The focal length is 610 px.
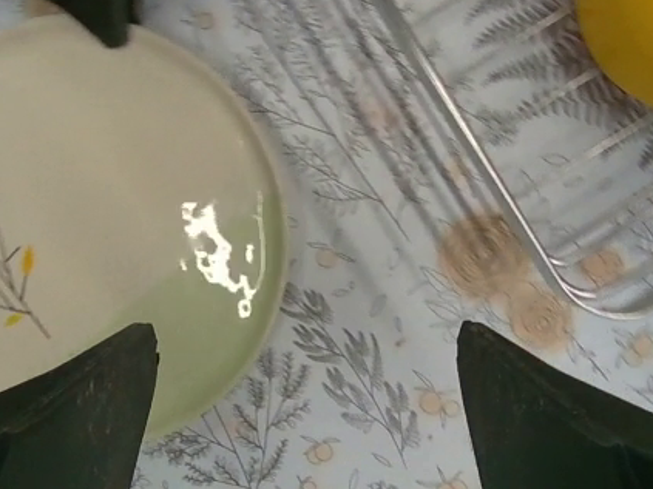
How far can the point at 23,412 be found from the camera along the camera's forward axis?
0.087 meters

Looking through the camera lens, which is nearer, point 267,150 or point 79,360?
point 79,360

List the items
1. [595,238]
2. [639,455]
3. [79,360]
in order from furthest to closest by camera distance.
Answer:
[595,238], [79,360], [639,455]

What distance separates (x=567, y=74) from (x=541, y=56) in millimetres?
15

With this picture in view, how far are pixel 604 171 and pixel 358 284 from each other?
0.426 ft

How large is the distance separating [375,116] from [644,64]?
0.116 meters

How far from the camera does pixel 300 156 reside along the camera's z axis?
301 millimetres

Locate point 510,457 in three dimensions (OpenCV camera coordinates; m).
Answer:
(0.033, 0.039, 0.109)

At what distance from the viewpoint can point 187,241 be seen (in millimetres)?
305

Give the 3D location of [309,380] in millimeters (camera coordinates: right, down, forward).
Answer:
(-9, 69, 306)

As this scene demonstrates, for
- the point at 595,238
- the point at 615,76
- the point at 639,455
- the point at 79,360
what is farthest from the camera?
the point at 595,238

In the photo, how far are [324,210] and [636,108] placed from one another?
0.513 feet

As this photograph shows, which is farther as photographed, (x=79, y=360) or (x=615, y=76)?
(x=615, y=76)

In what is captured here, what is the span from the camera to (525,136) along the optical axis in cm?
29.5

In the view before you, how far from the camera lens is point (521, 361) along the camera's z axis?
0.113 meters

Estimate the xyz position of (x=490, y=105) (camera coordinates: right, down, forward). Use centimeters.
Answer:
(7.9, -6.7, 29.5)

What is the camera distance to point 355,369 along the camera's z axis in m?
0.304

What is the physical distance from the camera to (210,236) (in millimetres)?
305

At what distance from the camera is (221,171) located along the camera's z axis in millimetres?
303

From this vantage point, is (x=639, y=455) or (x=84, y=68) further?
(x=84, y=68)

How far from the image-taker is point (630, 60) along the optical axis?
9.74 inches

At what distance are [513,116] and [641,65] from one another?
2.47 inches

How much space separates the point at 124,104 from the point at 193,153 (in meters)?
0.042
